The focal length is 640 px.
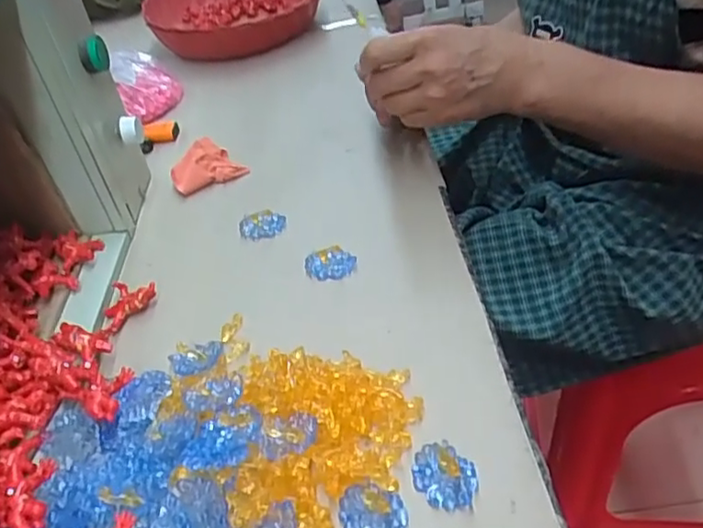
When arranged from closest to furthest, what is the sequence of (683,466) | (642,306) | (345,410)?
1. (345,410)
2. (642,306)
3. (683,466)

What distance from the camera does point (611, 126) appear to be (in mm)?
492

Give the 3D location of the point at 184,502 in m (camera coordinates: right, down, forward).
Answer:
(-0.090, 0.128, 0.341)

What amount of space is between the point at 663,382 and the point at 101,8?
957 millimetres

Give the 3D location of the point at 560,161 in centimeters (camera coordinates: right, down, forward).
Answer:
(21.1, -10.4, 65.4)

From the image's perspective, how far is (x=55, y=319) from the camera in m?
0.481

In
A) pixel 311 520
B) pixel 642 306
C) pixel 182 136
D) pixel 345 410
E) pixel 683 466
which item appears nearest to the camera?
pixel 311 520

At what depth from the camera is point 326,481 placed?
13.49 inches

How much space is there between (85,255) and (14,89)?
13.4 cm

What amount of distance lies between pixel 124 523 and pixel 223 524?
0.050 metres

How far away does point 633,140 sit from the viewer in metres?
0.493

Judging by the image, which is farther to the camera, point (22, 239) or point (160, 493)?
point (22, 239)

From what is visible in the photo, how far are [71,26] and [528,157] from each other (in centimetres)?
49.2

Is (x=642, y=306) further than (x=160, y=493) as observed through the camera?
Yes

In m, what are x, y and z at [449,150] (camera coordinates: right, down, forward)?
(0.117, -0.135, 0.763)

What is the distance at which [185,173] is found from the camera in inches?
23.67

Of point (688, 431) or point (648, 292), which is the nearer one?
point (648, 292)

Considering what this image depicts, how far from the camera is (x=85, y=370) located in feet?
1.361

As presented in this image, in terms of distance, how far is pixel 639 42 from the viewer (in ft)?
1.787

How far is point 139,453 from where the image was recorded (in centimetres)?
35.9

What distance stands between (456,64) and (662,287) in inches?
10.65

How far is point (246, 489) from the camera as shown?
342 millimetres

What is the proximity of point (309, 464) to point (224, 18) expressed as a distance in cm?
72.5
